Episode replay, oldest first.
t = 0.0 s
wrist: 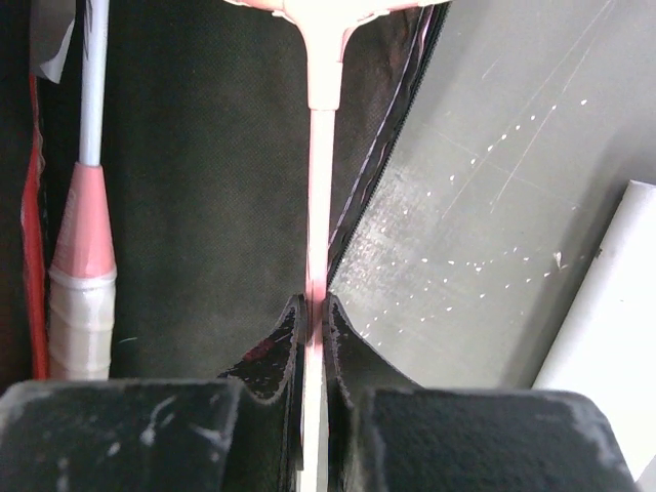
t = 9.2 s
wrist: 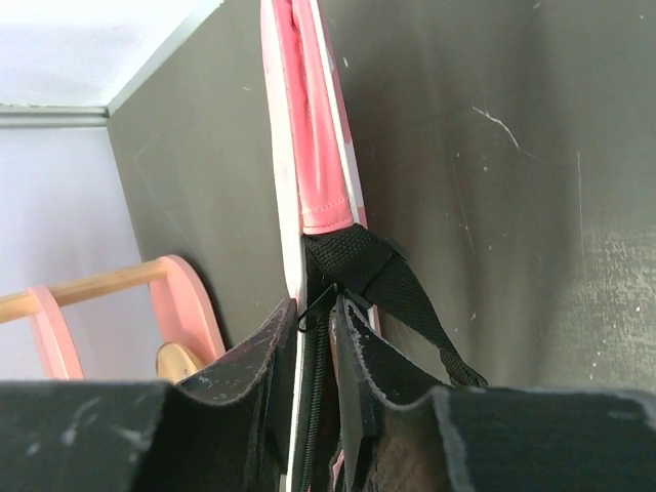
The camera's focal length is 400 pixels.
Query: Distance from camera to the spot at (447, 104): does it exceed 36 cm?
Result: No
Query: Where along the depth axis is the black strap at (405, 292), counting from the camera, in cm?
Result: 16.3 cm
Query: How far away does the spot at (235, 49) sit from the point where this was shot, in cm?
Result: 41.4 cm
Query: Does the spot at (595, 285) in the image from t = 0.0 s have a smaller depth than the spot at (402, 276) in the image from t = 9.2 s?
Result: No
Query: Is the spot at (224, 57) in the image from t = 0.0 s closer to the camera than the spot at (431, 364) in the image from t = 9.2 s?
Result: Yes
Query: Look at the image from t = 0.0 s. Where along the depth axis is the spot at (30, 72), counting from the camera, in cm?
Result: 17.4 cm
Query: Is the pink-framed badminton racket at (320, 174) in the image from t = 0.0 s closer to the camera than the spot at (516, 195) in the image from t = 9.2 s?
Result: Yes
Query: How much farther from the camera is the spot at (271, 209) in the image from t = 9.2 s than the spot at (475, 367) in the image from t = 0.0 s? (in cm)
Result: 17.3 cm
